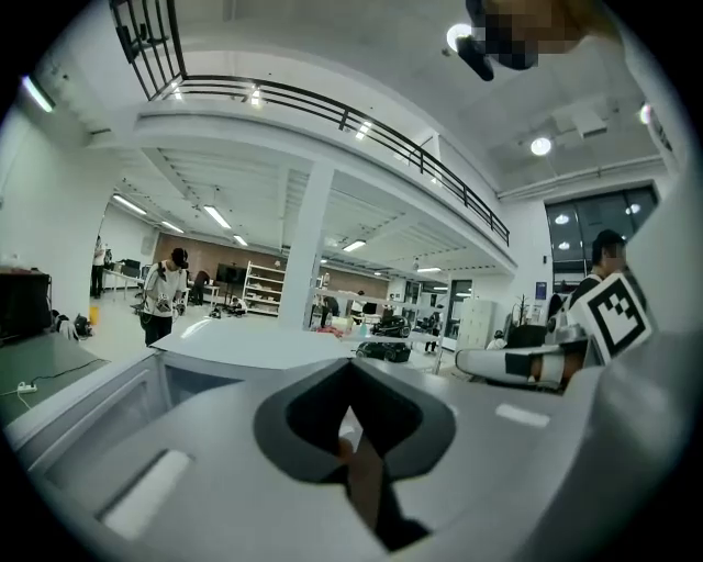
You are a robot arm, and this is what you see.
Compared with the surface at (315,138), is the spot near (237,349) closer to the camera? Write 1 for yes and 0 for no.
1
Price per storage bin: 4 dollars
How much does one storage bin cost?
One storage bin costs 4 dollars.
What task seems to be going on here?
A gripper is being held over a smooth pale surface, but the exact task isn't clear.
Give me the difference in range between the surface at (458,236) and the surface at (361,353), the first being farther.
About 0.36 m.
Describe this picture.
A fisheye view past a dark gripper shows a large white room with a railed upper level, ceiling lights, shelves and several people.
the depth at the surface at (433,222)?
About 2.02 m.
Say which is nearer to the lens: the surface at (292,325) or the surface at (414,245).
The surface at (292,325).
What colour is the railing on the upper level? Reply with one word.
Black
